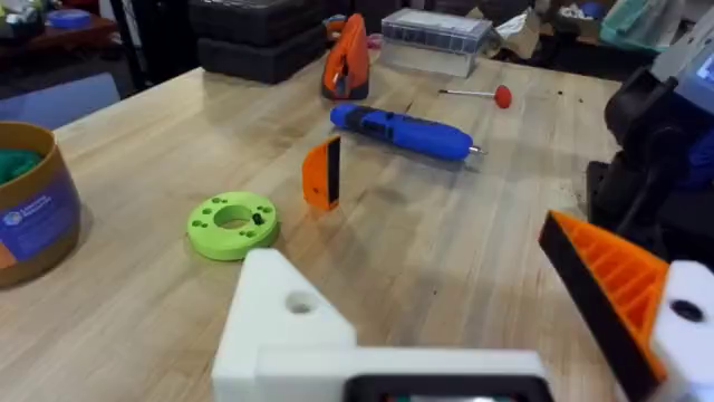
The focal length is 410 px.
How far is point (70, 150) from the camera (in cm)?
53.0
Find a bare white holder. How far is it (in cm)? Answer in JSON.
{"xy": [283, 324], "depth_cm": 12.3}
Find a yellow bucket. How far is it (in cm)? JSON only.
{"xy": [27, 201], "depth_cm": 32.4}
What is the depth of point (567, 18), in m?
1.378
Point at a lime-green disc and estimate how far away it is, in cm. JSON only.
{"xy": [232, 225], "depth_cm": 42.4}
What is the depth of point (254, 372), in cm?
10.9
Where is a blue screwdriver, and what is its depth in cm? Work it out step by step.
Pixel: (407, 132)
Endpoints: (331, 113), (468, 148)
Apparent span = √((468 - 331)² + (148 - 113)²) = 141 px
Actual span ≈ 20.2 cm
Distance = focal length × actual span / apparent span = 410 × 20.2 / 141 = 58.7 cm
